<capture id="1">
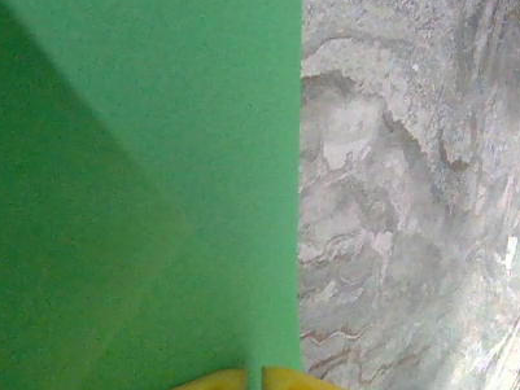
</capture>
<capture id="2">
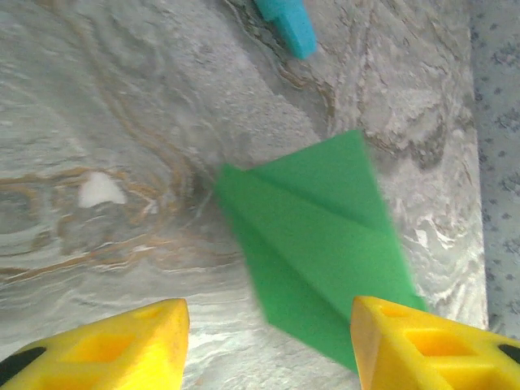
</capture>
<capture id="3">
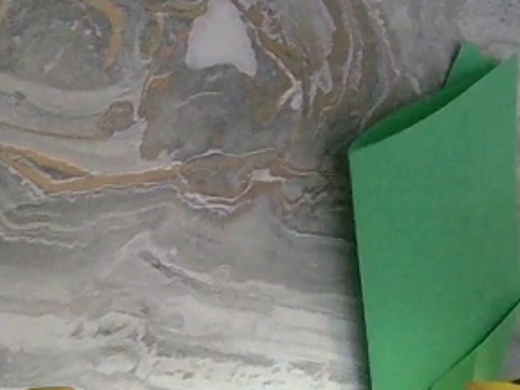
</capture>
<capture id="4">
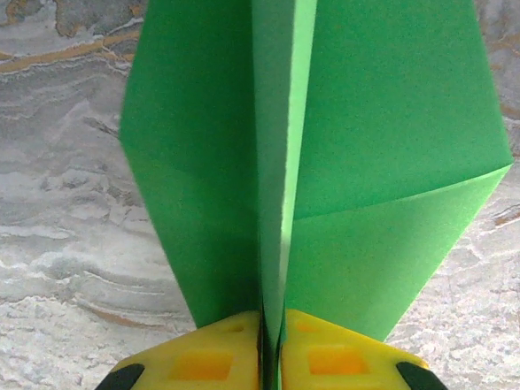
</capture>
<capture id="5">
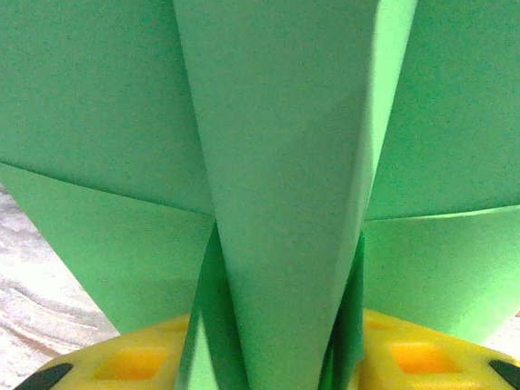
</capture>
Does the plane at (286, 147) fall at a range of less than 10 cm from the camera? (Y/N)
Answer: Y
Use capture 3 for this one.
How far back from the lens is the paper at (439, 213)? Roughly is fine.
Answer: ~23 cm
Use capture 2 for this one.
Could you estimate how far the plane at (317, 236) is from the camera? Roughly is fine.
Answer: ~17 cm
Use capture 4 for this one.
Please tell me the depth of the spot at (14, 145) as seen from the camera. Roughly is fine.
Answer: ~10 cm
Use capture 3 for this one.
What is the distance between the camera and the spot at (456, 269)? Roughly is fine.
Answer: ~25 cm
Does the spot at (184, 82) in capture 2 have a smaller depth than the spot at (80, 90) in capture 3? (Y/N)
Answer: N
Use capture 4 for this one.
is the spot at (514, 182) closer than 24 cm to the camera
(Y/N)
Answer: Y
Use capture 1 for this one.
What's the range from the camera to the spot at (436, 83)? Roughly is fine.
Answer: ~14 cm
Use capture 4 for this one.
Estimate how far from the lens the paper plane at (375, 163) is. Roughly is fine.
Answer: ~8 cm
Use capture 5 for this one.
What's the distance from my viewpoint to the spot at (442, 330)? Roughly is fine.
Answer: ~8 cm
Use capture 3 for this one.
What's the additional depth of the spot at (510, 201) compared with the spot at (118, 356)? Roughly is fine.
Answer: ~10 cm
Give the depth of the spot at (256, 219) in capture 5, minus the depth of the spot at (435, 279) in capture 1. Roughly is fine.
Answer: -13 cm
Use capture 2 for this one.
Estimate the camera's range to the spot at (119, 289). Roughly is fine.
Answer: ~17 cm
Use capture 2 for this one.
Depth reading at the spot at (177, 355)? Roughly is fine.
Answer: ~8 cm
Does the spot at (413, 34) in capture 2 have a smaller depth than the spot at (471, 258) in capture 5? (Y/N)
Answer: N
